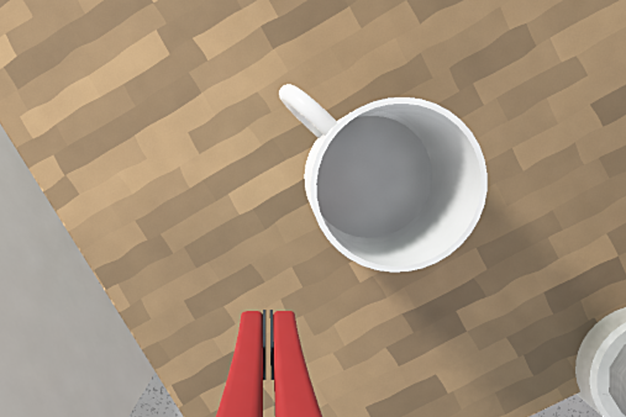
Report the horizontal and vertical correction that brings the gripper in line with pixel column 324, row 168. Use centimeters. No need to be exact.
4 cm to the right and 0 cm up, then it's aligned.
Give me the side offset to the mug at pixel column 392, row 179, measured from the fingertips. Use centimeters. No need to be exact.
From here, 9 cm to the right.
Could you estimate how far pixel column 573, row 98 is from the fingertips of the gripper? Use centimeters. No need to be exact.
Roughly 29 cm.
How far forward along the gripper's pointing direction does the mug at pixel column 392, row 179 sit relative to the gripper's fingertips? Use centimeters. No need to be exact.
I'd say 19 cm.
From where this photo was taken, how far away is pixel column 542, row 205? Use centimeters. No need to be exact.
Estimated at 34 cm.
Sideways, where's pixel column 542, row 205 compared to the fingertips? Use centimeters. No need to be exact.
I'd say 19 cm to the right.
How much reach is still needed along the approach axis to get level with pixel column 324, row 168? Use centimeters. No need to be exact.
Something like 20 cm.
